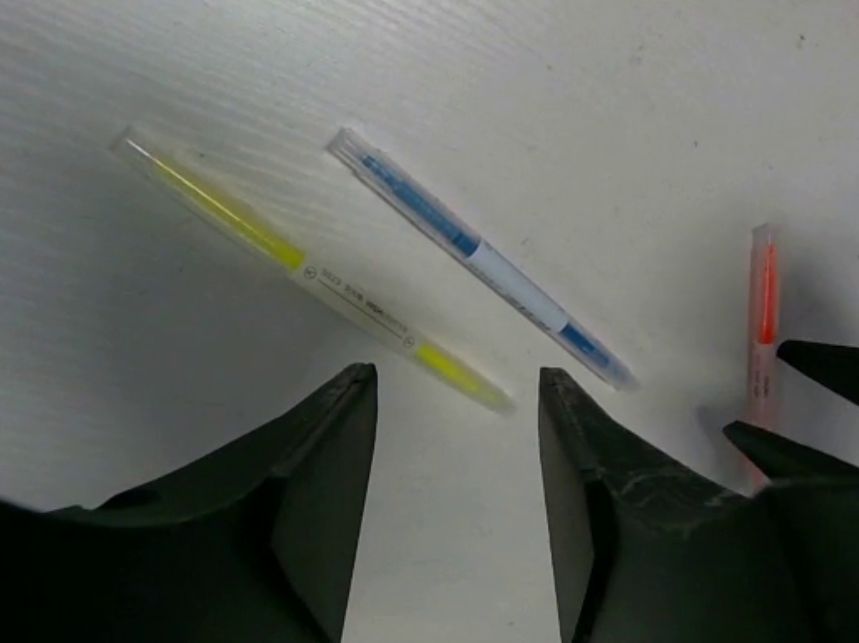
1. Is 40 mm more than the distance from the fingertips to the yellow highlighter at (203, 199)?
No.
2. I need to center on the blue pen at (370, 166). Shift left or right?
left
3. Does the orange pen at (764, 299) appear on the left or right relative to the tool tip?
right
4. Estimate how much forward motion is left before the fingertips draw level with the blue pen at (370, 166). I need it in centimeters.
6.6
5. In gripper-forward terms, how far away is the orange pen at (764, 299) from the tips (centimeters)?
9.7
